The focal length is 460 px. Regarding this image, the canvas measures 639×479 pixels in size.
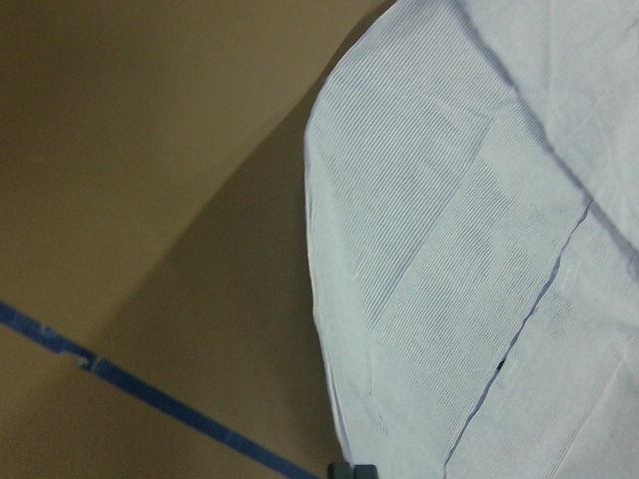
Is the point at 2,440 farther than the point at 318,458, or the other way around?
the point at 318,458

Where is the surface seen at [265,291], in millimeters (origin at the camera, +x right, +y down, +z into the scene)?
(-33, 30, 282)

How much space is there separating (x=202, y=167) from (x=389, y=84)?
0.123 metres

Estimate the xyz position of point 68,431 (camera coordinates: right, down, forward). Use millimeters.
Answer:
(-136, 102, 249)

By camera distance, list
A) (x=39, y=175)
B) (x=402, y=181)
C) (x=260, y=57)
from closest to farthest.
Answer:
(x=39, y=175)
(x=260, y=57)
(x=402, y=181)

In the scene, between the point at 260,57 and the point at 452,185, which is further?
the point at 452,185

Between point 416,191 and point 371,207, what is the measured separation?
0.108 ft

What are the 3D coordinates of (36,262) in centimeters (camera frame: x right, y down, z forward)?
(-14.5, 1.1, 23.7)

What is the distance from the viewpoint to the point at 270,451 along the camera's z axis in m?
0.291

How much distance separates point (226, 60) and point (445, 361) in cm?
23.3

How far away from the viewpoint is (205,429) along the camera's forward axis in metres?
0.276

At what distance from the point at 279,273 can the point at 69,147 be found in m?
0.132

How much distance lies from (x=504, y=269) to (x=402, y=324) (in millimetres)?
88

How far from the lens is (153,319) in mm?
261

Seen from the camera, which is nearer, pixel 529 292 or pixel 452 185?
pixel 452 185

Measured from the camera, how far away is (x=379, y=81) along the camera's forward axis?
0.279 metres

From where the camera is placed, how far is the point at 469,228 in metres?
0.312

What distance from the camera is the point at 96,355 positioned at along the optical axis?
0.826 ft

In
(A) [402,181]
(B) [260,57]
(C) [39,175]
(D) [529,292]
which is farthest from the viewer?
(D) [529,292]

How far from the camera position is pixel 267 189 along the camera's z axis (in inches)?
10.80

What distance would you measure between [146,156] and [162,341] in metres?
0.104

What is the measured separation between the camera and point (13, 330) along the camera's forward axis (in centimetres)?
23.6

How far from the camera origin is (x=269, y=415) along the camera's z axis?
0.947ft
